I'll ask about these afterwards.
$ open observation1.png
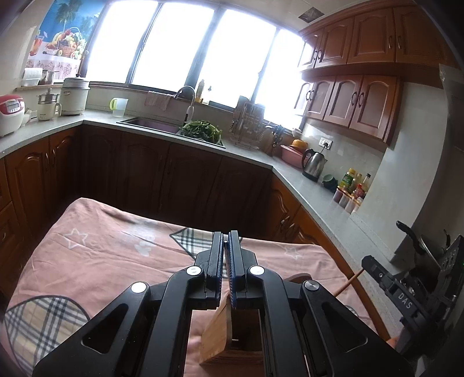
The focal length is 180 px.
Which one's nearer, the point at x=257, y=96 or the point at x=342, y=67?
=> point at x=342, y=67
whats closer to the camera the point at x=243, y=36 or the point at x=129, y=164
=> point at x=129, y=164
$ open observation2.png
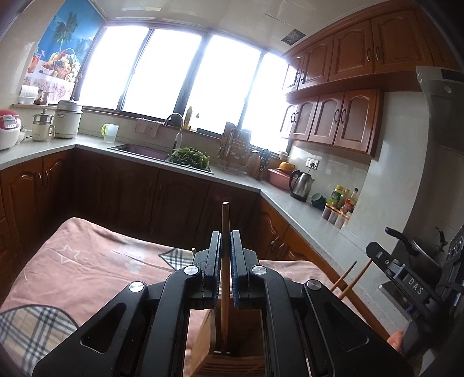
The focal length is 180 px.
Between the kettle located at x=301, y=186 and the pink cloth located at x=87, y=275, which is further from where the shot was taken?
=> kettle
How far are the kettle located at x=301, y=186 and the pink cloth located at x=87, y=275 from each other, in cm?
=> 145
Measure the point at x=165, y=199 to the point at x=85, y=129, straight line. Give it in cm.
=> 128
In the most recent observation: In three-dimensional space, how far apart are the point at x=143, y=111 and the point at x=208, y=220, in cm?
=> 135
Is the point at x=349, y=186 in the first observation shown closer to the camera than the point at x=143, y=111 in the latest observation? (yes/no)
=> yes
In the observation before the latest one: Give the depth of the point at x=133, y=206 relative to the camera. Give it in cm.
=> 127
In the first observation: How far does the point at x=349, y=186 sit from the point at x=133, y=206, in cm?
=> 162
